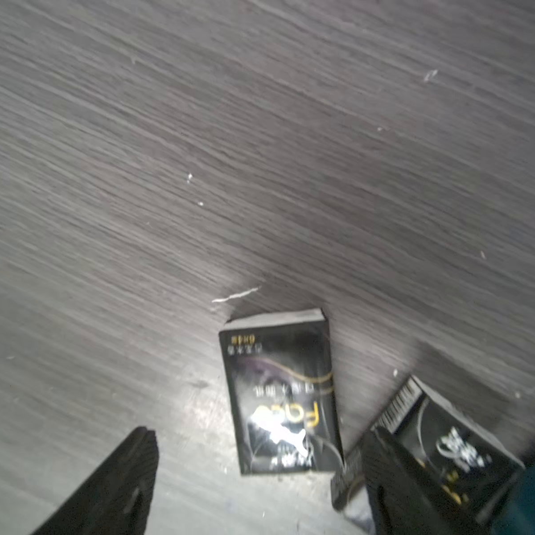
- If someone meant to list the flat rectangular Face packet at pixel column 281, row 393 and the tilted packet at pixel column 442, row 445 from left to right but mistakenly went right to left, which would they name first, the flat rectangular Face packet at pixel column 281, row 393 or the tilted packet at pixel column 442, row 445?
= the tilted packet
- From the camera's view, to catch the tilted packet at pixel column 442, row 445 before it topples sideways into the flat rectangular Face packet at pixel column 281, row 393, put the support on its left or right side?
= left
